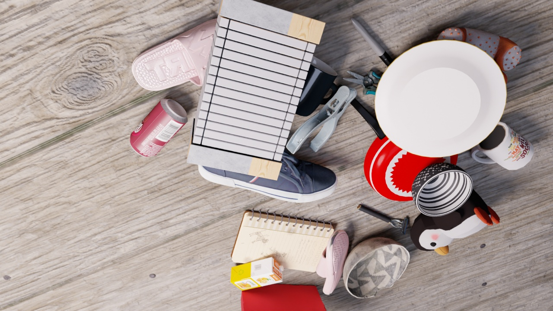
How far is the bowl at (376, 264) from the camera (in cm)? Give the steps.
Edges: (343, 266), (407, 266)
Actual span parallel to the image plane ≈ 16.0 cm
Span in the image = 407 − 343 = 64 px
Focal length ≈ 400 px
Depth = focal length × actual span / span in the image = 400 × 16.0 / 64 = 100.0 cm
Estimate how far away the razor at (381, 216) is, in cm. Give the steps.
Edges: (359, 204), (406, 230)
Actual span parallel to the image plane ≈ 13.3 cm
Span in the image = √((406 − 359)² + (230 − 204)²) = 54 px
Depth = focal length × actual span / span in the image = 400 × 13.3 / 54 = 98.5 cm
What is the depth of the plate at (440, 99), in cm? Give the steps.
Edges: (374, 99), (506, 99)
Actual span parallel to the image plane ≈ 24.6 cm
Span in the image = 506 − 374 = 132 px
Depth = focal length × actual span / span in the image = 400 × 24.6 / 132 = 74.5 cm
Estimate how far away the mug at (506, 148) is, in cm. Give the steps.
Edges: (479, 162), (512, 129)
Actual span parallel to the image plane ≈ 10.5 cm
Span in the image = √((512 − 479)² + (162 − 129)²) = 47 px
Depth = focal length × actual span / span in the image = 400 × 10.5 / 47 = 89.4 cm
